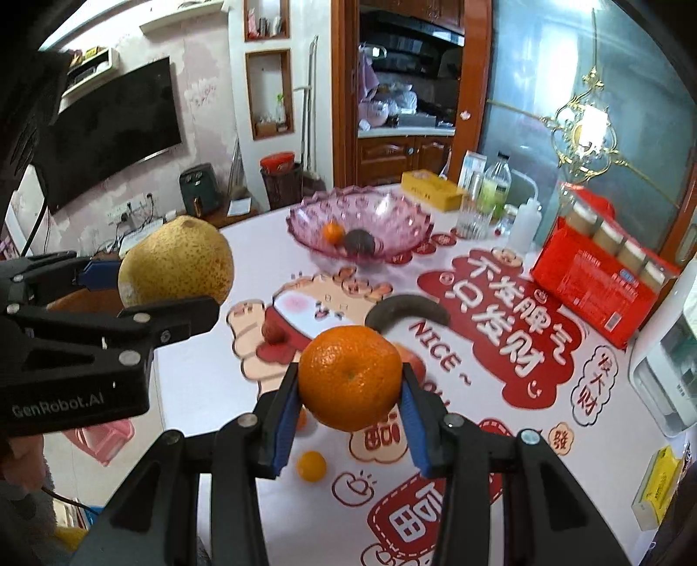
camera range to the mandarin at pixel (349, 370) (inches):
4
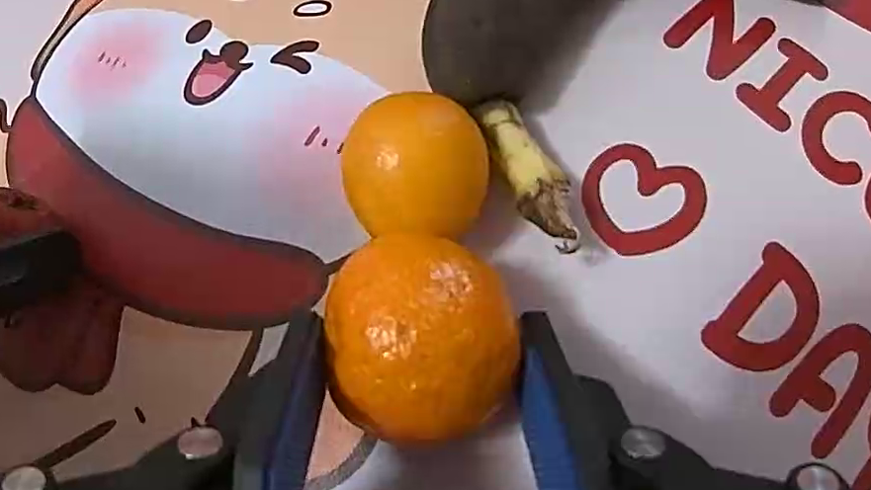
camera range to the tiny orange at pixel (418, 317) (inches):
4
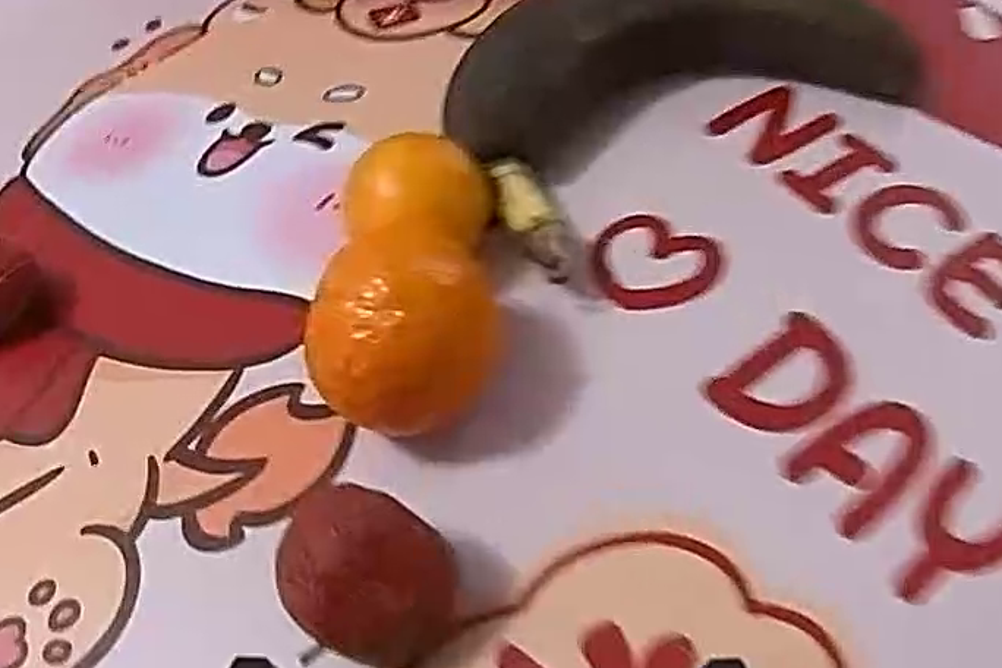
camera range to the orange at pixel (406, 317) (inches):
6
